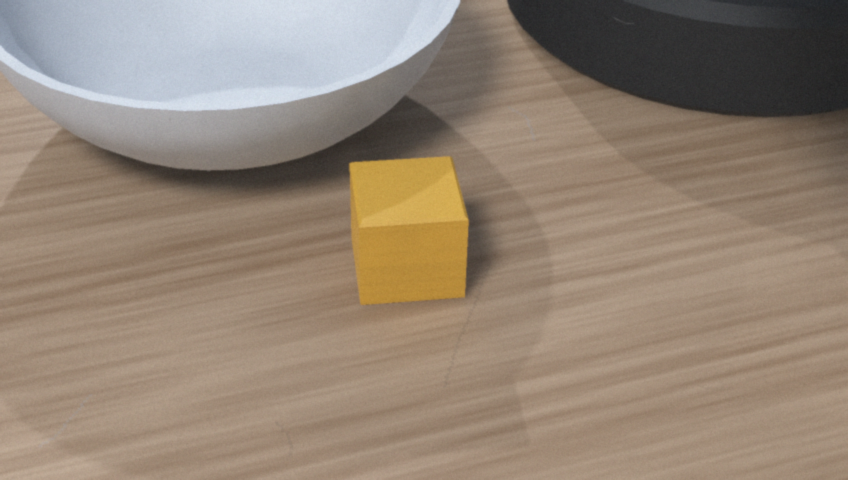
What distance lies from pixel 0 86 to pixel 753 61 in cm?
21.5

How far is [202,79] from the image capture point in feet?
1.18

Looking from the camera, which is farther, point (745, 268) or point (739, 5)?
point (739, 5)

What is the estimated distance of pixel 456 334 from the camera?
0.28m

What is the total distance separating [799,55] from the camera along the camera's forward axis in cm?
34.0

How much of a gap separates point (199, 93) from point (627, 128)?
12.2 centimetres

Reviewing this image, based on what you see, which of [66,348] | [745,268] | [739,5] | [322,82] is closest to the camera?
[66,348]

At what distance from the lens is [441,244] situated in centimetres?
28.2

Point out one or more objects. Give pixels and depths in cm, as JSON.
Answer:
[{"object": "bowl", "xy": [217, 71], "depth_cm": 36.4}]

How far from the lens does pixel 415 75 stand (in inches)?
12.33

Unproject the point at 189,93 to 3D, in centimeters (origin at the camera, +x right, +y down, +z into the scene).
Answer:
(-6.7, -4.2, 35.4)

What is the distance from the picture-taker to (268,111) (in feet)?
0.94

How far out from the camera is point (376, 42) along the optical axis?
14.32 inches

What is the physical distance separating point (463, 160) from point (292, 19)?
0.08 m

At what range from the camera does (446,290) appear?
0.29 meters

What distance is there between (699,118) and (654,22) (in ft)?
0.10

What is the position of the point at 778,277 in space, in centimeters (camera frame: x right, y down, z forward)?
(8.6, 0.9, 30.2)
